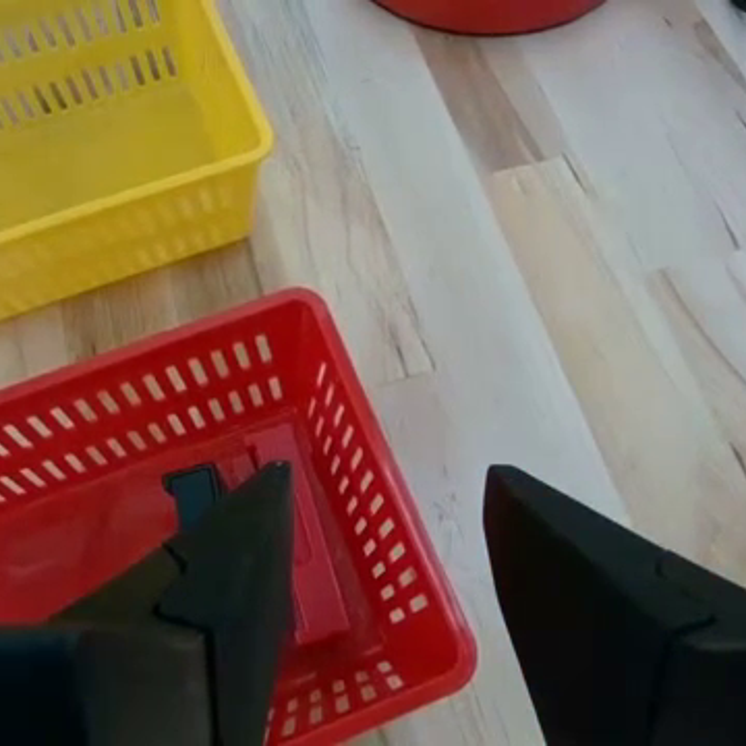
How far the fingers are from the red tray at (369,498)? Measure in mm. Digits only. 81
